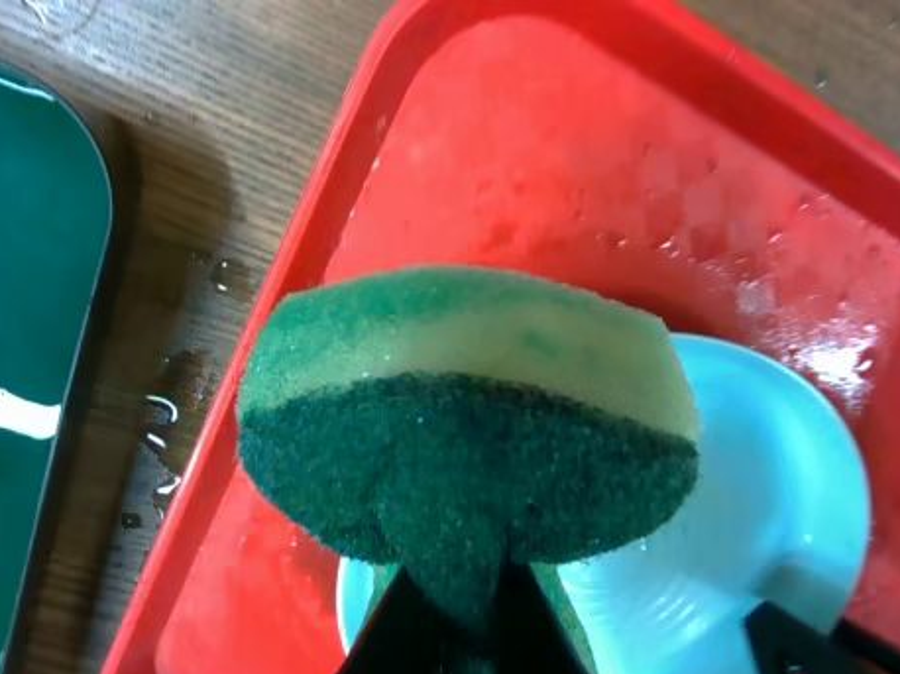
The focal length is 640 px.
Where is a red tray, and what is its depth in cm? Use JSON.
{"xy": [570, 144], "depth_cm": 18.3}
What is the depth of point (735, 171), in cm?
19.2
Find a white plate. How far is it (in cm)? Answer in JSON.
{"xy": [763, 539], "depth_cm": 24.0}
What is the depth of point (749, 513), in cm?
23.5
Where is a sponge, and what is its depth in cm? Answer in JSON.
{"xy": [464, 405], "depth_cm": 7.4}
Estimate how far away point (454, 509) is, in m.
0.078
